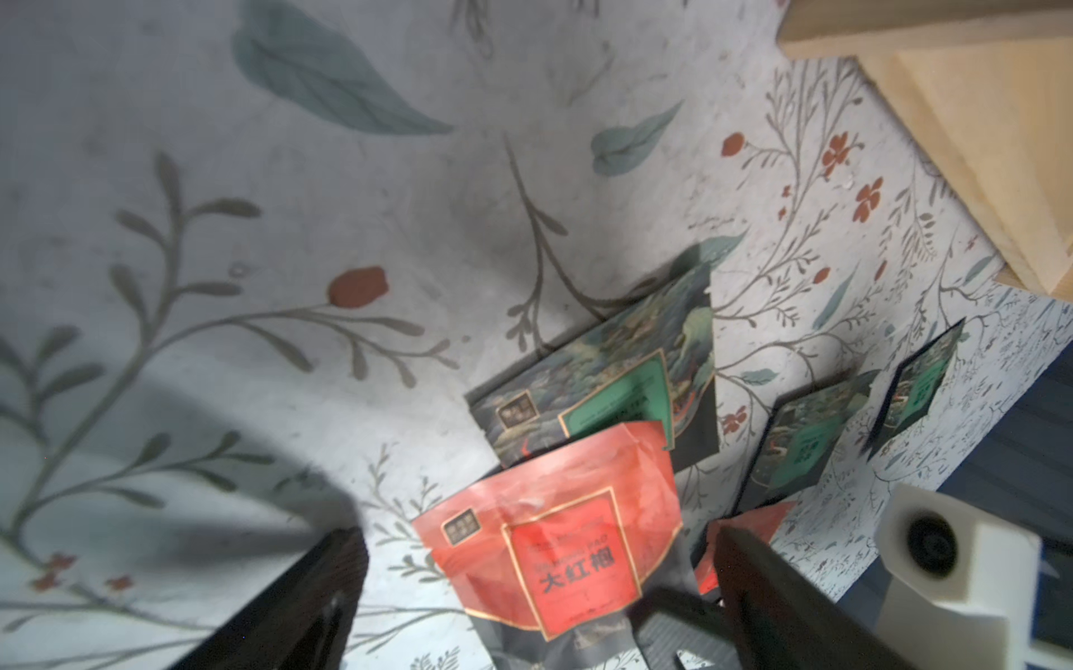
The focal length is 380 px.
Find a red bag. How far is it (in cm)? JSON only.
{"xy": [553, 542], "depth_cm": 12.0}
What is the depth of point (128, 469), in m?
0.069
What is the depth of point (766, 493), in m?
0.221
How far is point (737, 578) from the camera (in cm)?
8.5
